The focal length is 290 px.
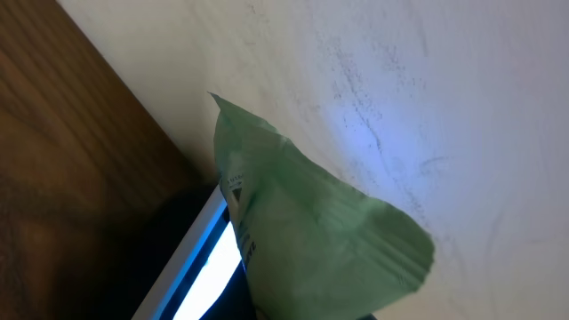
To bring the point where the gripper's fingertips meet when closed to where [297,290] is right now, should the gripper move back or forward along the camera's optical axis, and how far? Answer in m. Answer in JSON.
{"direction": "back", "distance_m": 0.032}

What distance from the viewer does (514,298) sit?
0.710ft

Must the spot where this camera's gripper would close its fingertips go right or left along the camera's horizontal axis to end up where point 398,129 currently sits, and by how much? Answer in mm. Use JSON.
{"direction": "right", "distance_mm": 68}

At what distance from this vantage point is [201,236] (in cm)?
12.4

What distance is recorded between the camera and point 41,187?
0.486ft

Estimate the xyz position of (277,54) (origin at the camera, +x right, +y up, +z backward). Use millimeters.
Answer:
(-2, 58, -161)

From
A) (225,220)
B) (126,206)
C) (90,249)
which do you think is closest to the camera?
(225,220)

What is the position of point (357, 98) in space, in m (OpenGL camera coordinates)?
(0.043, 0.034, -0.162)

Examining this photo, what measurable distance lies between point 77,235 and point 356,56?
17.7cm

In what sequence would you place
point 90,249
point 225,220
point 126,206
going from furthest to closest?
point 126,206
point 90,249
point 225,220

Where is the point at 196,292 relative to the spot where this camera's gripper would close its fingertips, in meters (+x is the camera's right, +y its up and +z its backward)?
(-0.036, -0.022, -0.027)

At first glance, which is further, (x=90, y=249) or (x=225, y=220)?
(x=90, y=249)

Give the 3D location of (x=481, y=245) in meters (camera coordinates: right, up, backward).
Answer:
(0.138, -0.060, -0.197)

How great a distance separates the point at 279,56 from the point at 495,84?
0.358 ft

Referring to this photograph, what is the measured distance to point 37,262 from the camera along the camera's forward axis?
13.8 centimetres

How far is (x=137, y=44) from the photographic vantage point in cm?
18.3

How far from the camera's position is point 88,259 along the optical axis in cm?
15.6

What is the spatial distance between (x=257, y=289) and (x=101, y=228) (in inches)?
5.65

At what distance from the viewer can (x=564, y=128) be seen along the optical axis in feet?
0.460

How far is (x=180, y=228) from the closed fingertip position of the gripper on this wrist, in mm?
64

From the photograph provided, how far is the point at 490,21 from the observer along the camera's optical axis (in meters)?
0.124

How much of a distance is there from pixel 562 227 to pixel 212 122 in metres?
0.228

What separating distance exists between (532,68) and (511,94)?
1.3cm

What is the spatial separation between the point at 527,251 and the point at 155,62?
0.274 meters

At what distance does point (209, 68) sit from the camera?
178 mm

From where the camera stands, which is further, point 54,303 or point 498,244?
point 498,244

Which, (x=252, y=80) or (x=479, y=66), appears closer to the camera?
(x=479, y=66)
